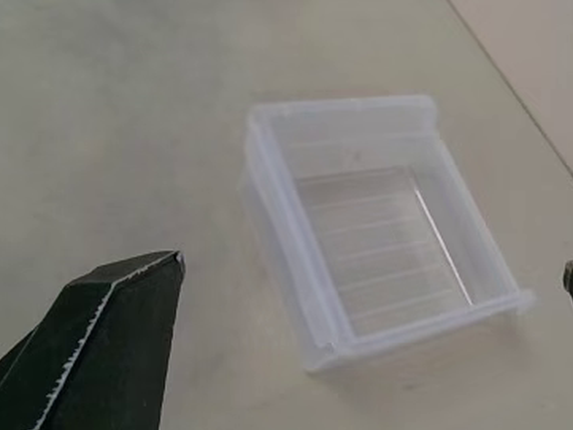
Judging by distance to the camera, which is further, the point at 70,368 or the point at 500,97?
the point at 500,97

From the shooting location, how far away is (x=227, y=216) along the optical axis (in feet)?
0.878

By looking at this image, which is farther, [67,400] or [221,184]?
[221,184]

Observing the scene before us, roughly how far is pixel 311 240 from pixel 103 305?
169mm

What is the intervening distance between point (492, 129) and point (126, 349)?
31.6 cm

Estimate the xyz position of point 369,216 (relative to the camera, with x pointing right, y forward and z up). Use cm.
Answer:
(3.8, 28.8, -0.1)

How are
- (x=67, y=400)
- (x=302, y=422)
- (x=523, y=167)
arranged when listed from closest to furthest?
(x=67, y=400) < (x=302, y=422) < (x=523, y=167)

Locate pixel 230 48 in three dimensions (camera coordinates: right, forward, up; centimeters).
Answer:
(-2.7, 31.7, 8.4)

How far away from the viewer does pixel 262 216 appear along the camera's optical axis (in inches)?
10.78

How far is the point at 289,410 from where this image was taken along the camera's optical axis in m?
0.233

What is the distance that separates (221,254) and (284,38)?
0.136 m

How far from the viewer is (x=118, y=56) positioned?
11.47 inches

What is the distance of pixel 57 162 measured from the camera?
0.256m

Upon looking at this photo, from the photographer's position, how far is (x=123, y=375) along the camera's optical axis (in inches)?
3.04

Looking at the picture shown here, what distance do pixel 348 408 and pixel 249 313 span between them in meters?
0.053

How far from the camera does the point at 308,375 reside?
243 mm

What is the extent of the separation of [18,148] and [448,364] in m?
0.196

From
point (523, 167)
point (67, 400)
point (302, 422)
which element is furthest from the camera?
point (523, 167)

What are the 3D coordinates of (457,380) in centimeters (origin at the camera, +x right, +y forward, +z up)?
(7.3, 26.0, -7.0)

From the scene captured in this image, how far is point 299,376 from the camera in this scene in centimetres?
24.2

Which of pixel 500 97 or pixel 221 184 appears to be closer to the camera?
pixel 221 184

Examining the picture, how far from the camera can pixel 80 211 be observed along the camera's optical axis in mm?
248

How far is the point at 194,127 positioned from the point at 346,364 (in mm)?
124
